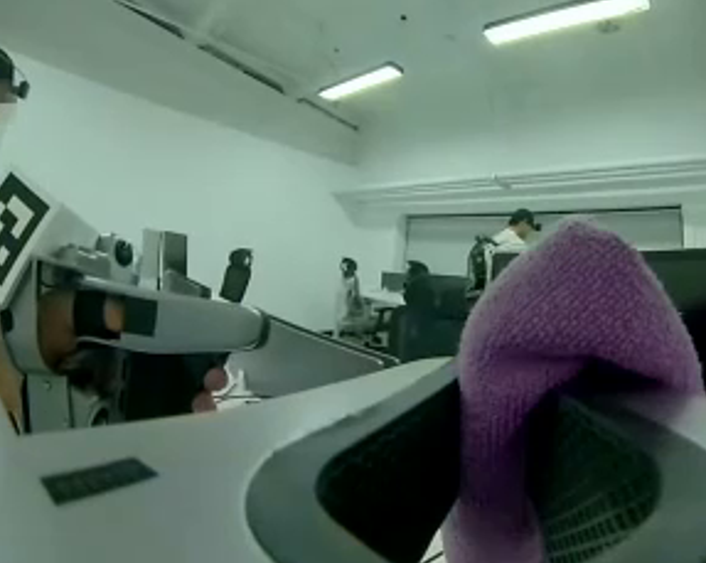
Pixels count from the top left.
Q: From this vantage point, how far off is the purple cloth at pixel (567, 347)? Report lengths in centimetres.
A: It's 6.8 centimetres away.
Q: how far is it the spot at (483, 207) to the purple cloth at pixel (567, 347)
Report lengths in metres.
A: Straight line: 4.438 metres.
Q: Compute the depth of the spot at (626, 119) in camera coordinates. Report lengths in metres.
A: About 2.542 metres from the camera.
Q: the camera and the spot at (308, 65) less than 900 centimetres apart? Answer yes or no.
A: yes
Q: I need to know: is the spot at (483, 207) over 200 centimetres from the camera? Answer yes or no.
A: yes
